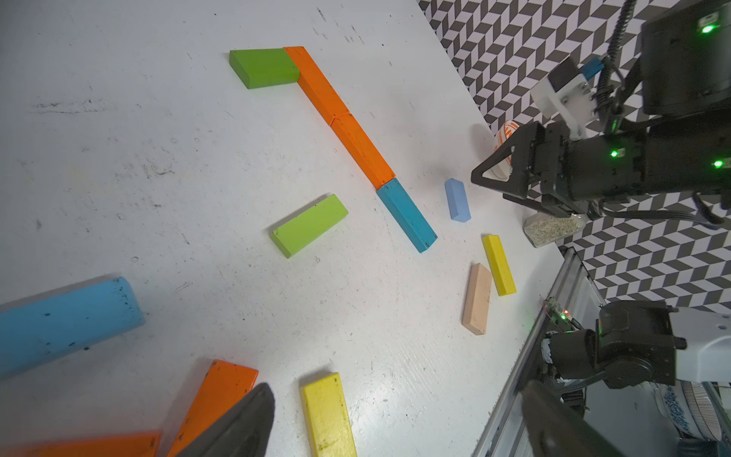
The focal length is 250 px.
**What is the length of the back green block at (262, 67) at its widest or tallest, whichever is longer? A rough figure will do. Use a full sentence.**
Along its longest axis, the back green block at (262, 67) measures 0.06 m.

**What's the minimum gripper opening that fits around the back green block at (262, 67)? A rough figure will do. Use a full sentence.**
The estimated width of the back green block at (262, 67) is 0.04 m.

